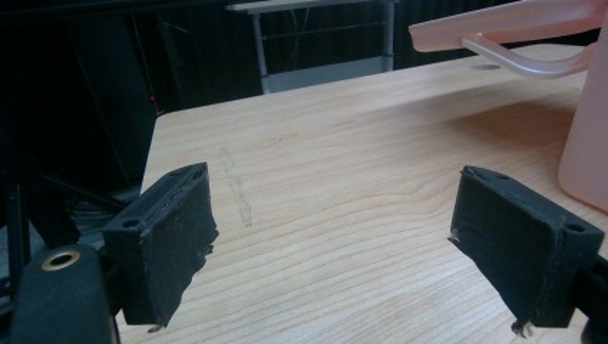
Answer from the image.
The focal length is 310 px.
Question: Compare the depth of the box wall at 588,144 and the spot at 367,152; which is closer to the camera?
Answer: The box wall at 588,144

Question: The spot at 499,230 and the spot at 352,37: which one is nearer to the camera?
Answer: The spot at 499,230

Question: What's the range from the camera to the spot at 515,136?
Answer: 37.8 cm

